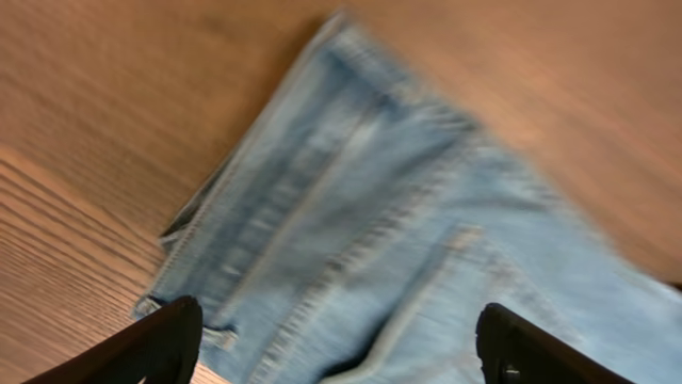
> With y measured upward from the image's bottom edge, which of the denim at pixel (370, 223) or the pocket at pixel (422, 350) comes first when sorting by y ascending?
a: the pocket
b: the denim
a
> With image rows numbered from the top starting at zero, is the row number of the pocket at pixel (422, 350) larger than that of the denim at pixel (370, 223)?
a: no
b: yes
b
